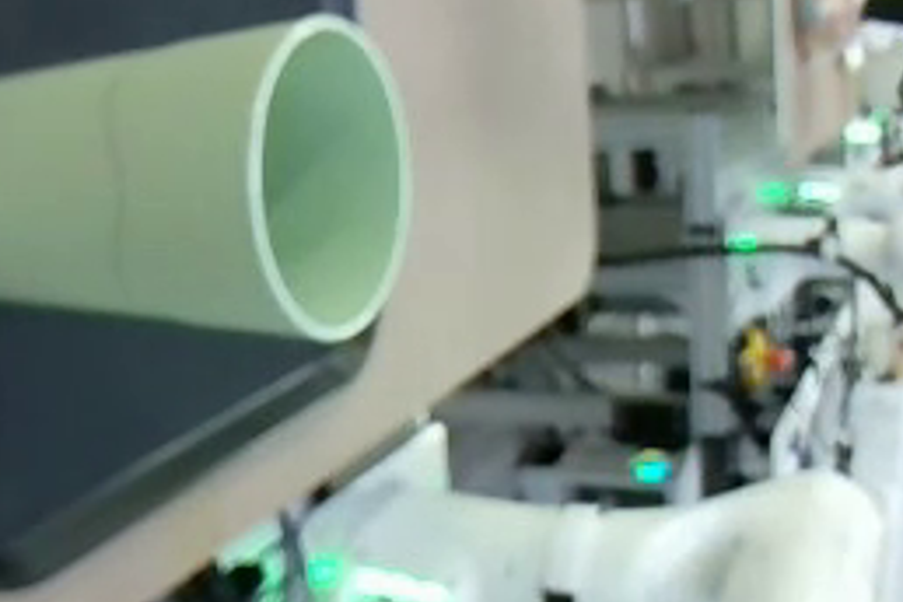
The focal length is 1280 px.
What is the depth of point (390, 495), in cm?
100.8
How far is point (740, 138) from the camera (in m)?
2.21
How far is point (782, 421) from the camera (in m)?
2.38
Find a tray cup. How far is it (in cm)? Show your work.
Location: (134, 173)
Opposite edges: (112, 57), (161, 318)
Apparent span = sqrt((161 - 112)^2 + (318 - 57)^2) = 266 px
True span: about 7.3 cm
Distance from the camera = focal length * true span / apparent span = 1280 * 7.3 / 266 = 35.1 cm
